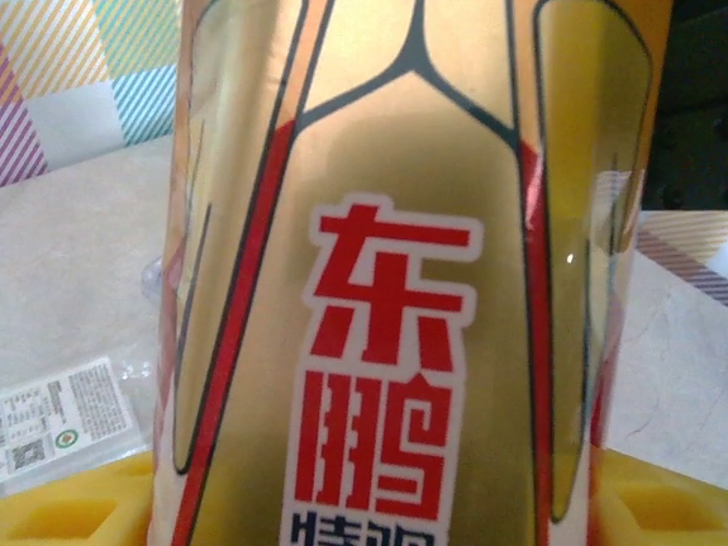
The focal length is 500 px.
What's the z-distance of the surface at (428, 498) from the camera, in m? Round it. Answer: 0.05 m
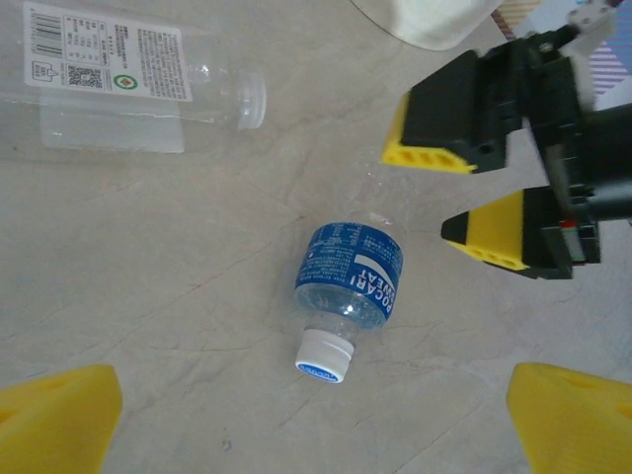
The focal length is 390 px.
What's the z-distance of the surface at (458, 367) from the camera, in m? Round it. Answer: 0.30 m
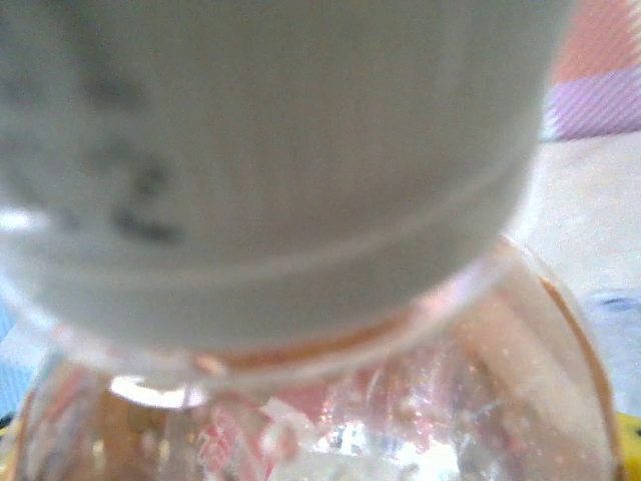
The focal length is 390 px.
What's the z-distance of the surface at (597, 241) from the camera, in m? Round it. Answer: 0.39 m
